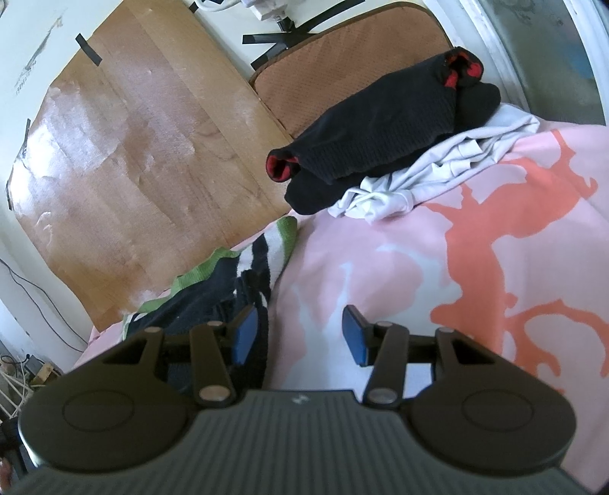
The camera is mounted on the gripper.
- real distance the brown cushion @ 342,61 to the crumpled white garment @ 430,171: 0.23 metres.
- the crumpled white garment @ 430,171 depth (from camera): 0.21 metres.
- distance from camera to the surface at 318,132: 0.25 metres.
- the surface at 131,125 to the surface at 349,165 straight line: 0.37 metres.
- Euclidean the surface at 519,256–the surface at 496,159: 0.11 metres.
